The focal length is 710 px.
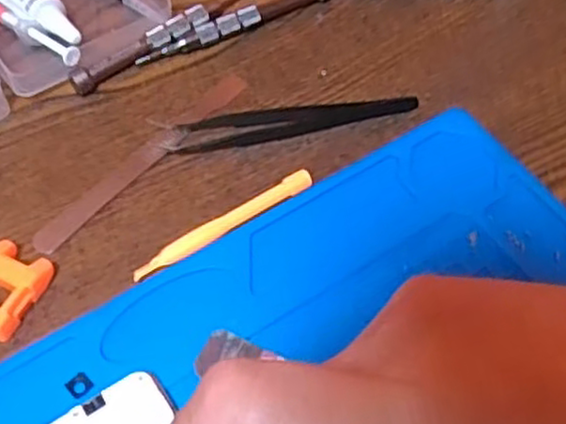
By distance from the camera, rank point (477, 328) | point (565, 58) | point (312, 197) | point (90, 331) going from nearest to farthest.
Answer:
1. point (477, 328)
2. point (90, 331)
3. point (312, 197)
4. point (565, 58)

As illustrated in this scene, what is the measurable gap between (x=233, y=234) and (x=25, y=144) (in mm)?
107

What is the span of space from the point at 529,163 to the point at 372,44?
96mm

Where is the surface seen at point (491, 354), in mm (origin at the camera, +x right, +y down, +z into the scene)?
(39, 27, 134)

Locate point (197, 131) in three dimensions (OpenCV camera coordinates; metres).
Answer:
(-0.038, -0.036, 0.318)

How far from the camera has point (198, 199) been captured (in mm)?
302

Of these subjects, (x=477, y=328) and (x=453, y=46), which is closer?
(x=477, y=328)

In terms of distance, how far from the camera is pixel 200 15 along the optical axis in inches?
13.64

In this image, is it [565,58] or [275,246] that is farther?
[565,58]

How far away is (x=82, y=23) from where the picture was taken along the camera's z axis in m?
0.354

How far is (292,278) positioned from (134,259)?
0.211 ft

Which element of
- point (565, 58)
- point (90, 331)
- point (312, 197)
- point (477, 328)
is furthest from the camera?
point (565, 58)

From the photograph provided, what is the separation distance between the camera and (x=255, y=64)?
341 mm

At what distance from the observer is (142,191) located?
0.303m

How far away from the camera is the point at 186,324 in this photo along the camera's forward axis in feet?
0.885

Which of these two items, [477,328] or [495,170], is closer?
[477,328]

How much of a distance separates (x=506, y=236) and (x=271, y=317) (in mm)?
101

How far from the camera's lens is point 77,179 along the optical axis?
0.307 meters

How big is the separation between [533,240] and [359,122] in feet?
0.302

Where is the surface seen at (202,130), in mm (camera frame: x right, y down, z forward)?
(-36, -36, 318)

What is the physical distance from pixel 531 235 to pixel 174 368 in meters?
0.152

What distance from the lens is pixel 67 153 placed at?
314 mm

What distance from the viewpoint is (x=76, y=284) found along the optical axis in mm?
280
